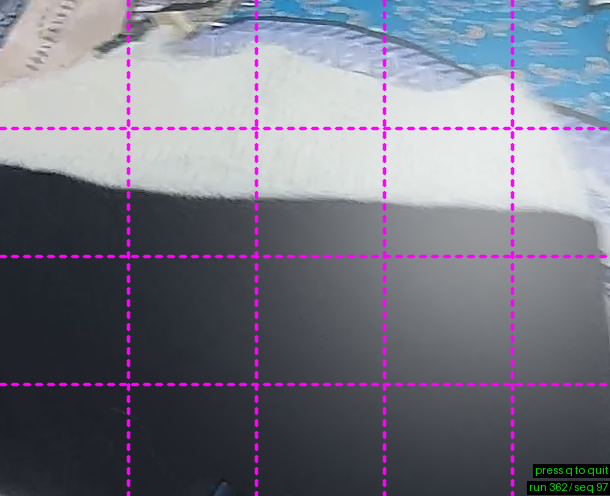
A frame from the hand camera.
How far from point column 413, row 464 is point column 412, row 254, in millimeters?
53mm
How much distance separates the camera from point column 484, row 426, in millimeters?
115mm
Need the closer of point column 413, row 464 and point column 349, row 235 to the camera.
point column 413, row 464
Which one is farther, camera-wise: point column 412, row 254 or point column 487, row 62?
point column 487, row 62
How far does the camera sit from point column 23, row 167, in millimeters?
180mm
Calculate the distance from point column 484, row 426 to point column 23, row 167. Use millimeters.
165mm
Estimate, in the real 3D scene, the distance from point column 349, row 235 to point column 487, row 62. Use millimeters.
204mm
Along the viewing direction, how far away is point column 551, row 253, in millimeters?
138mm
